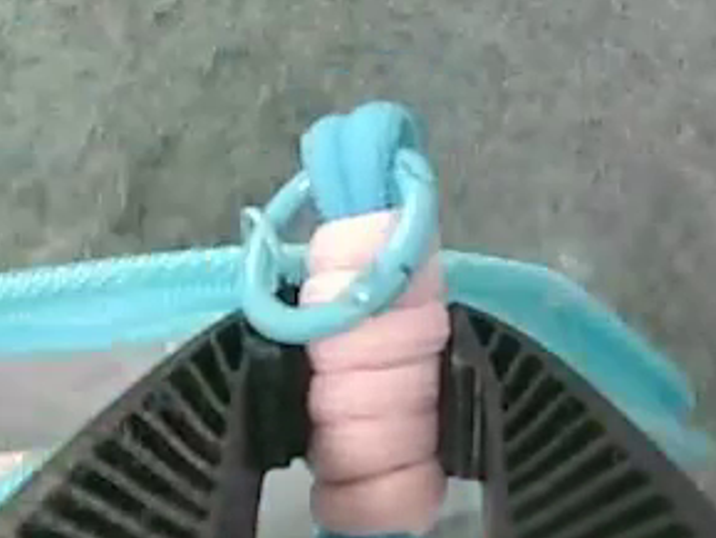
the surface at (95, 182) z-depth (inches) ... 14.9
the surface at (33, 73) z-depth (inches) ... 15.2
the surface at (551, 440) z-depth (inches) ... 4.4
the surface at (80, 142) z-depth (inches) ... 15.0
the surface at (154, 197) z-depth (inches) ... 14.9
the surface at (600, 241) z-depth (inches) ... 15.2
